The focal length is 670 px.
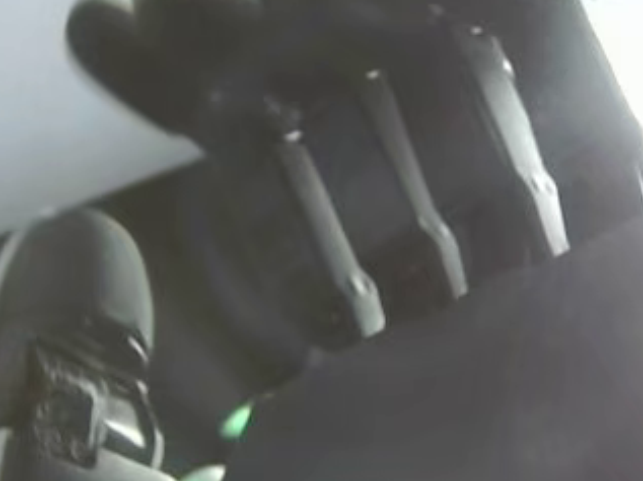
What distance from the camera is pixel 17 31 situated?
36.1 centimetres

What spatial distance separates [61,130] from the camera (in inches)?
21.08

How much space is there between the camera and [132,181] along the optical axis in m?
0.809

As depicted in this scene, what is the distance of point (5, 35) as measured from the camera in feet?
1.187
